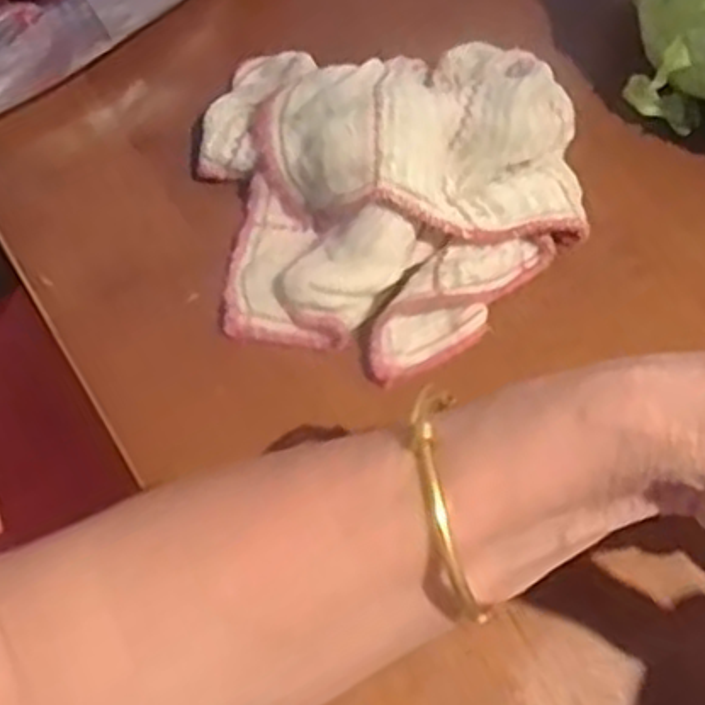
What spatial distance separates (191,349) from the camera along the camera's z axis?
40.4 cm

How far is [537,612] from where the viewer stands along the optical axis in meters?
0.369

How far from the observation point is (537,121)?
39.9 centimetres

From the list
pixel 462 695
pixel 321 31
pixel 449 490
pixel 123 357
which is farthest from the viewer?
pixel 321 31

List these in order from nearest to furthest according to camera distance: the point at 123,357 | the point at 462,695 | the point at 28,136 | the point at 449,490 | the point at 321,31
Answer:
1. the point at 449,490
2. the point at 462,695
3. the point at 123,357
4. the point at 28,136
5. the point at 321,31

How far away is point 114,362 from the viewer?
1.319 ft

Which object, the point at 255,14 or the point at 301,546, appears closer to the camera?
the point at 301,546

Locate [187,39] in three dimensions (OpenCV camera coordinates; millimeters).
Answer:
(-77, -145, 470)

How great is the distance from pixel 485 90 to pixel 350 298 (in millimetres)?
99

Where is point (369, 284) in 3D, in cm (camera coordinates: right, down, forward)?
(0.6, -2.7, 39.5)

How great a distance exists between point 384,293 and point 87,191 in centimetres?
13.1

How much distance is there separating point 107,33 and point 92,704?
0.844 ft

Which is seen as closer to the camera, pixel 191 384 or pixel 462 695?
pixel 462 695

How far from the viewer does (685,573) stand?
0.379 meters

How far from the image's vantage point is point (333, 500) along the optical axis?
0.955 ft

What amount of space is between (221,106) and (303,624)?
0.705 feet

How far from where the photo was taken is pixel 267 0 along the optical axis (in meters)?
0.493

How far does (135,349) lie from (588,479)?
19.6 centimetres

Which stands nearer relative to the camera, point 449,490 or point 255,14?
point 449,490

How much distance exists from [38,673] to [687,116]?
32.3cm

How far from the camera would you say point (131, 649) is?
30.9 cm

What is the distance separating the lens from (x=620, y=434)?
0.857ft

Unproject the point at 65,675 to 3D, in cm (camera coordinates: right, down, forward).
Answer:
(-8.0, 8.7, 31.0)
